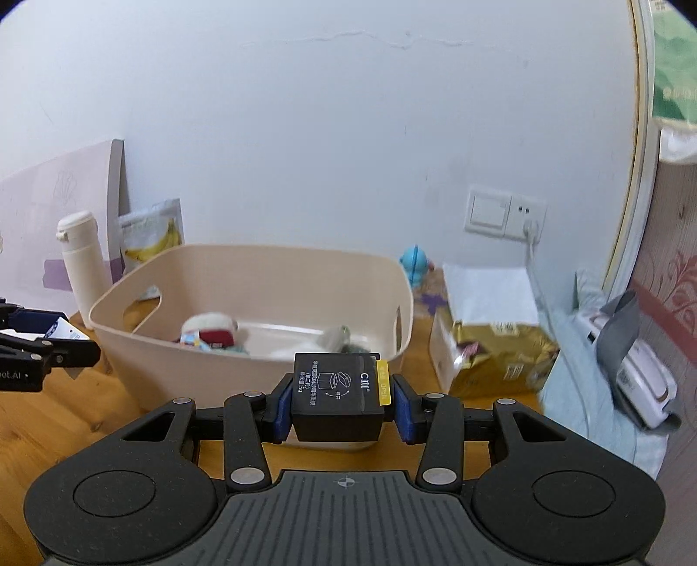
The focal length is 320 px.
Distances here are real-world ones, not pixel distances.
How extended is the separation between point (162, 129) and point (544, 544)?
0.804m

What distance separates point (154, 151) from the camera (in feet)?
1.909

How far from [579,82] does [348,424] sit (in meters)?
0.731

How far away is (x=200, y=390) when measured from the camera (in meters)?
0.229

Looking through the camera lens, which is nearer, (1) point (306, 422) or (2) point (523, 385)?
(1) point (306, 422)

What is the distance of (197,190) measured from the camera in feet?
2.046

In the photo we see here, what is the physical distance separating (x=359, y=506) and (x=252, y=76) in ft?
2.226

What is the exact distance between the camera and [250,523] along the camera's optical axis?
4.3 cm

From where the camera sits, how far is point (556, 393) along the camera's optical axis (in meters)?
0.335

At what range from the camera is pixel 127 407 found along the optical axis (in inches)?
11.35

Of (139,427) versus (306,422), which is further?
(306,422)

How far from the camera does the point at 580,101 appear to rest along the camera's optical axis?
1.389 ft

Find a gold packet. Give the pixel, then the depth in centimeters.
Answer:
[501,357], 30.4 centimeters

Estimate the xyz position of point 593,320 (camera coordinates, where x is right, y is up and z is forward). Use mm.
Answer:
(418, -23, 435)

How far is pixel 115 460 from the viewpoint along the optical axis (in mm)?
52

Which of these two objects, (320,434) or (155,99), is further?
(155,99)

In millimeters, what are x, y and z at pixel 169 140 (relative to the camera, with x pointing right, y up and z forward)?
(-388, 364, 568)

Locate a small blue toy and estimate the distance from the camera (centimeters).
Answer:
[414, 264], 53.7 centimeters

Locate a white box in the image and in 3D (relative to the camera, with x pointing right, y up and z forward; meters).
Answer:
[488,292], at (0.171, 0.017, 0.366)

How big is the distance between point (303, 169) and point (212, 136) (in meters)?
0.211
